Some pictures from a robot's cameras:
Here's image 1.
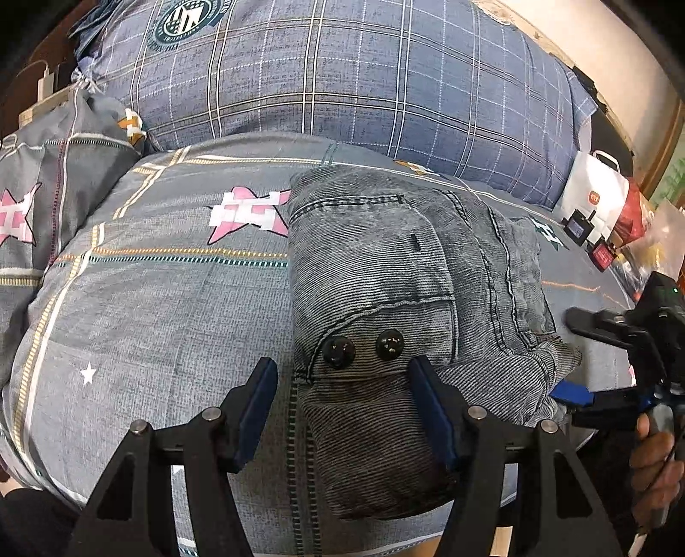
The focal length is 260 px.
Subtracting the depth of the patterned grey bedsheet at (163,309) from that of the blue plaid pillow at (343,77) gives 0.176 m.
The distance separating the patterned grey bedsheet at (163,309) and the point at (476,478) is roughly 0.174 m.
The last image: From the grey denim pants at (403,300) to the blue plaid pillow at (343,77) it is 0.395 m.
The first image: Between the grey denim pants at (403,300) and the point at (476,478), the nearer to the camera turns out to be the point at (476,478).
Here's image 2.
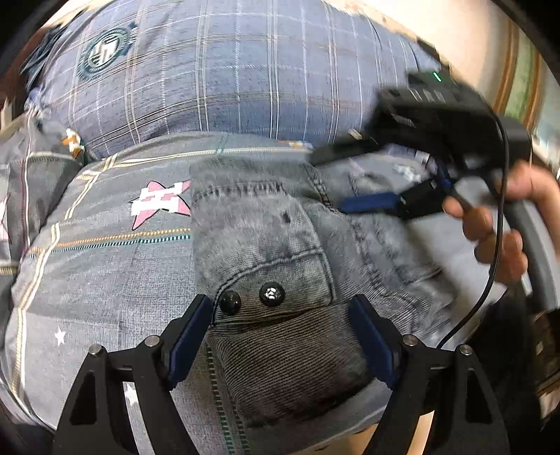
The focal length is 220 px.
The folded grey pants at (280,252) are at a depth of 0.128 m.
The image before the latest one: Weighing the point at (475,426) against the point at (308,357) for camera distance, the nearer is the point at (475,426).
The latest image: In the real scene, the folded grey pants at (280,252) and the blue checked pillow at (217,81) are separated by 0.399 m, point to point.
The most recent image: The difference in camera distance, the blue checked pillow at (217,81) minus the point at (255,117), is -0.068 m.
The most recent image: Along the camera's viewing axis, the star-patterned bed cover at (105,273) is 0.140 m out.
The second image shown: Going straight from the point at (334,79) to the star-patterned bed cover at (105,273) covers 0.555 m.
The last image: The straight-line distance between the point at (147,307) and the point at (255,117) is 0.408 m.
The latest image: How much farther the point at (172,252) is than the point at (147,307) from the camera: 0.037 m.
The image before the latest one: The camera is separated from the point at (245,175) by 0.252 m.
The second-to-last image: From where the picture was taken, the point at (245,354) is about 0.132 m away.
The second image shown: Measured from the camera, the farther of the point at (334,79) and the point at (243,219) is the point at (334,79).
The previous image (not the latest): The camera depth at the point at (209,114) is 0.305 m.
